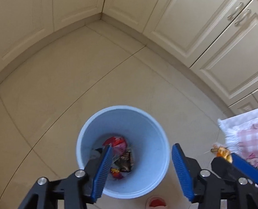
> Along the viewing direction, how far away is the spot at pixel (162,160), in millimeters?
About 345 mm from the camera.
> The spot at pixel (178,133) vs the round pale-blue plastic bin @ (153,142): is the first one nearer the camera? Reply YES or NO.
NO
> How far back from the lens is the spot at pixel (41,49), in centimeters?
Approximately 69.9 cm.
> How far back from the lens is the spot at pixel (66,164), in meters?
0.479 m, roughly.
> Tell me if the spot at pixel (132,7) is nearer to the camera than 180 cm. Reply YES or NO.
YES
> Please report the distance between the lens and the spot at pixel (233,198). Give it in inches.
Close to 1.8 in.
